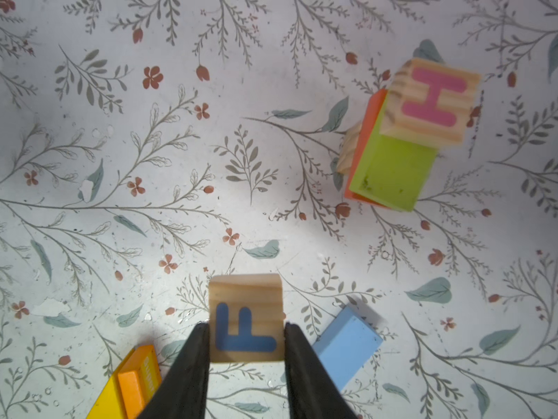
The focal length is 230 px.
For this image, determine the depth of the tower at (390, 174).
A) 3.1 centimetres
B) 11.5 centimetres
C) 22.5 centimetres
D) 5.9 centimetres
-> B
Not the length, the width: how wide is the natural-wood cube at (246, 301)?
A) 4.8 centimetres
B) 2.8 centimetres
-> B
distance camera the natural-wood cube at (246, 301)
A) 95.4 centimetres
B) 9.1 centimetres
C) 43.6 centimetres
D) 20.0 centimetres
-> B
